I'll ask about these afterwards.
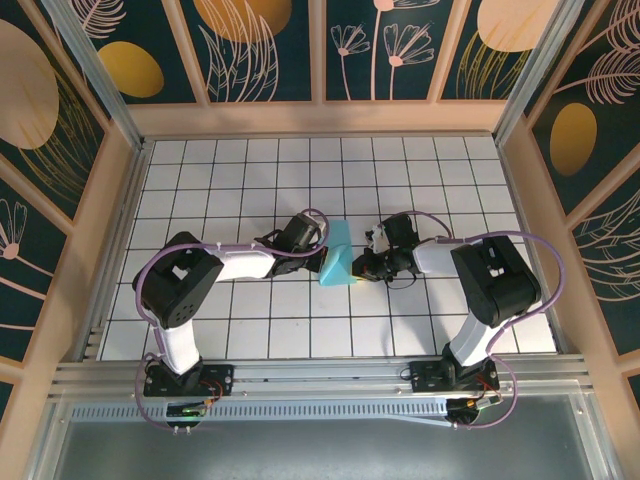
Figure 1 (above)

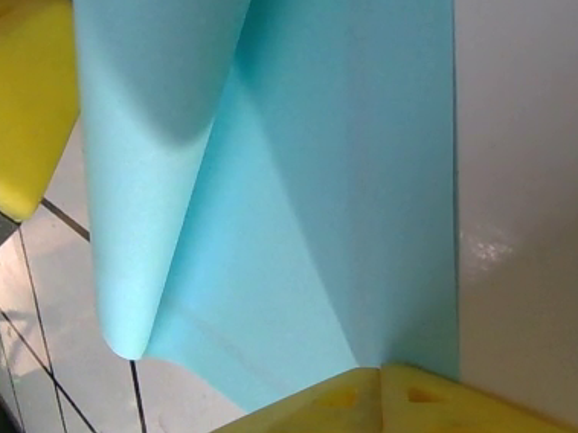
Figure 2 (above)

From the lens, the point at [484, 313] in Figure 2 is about 75 millimetres away.
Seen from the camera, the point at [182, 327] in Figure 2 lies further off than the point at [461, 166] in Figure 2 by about 85 millimetres.
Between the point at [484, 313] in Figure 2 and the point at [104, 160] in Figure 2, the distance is 63 millimetres.
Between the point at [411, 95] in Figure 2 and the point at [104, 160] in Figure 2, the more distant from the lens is the point at [104, 160] in Figure 2.
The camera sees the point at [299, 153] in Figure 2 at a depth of 96 millimetres.
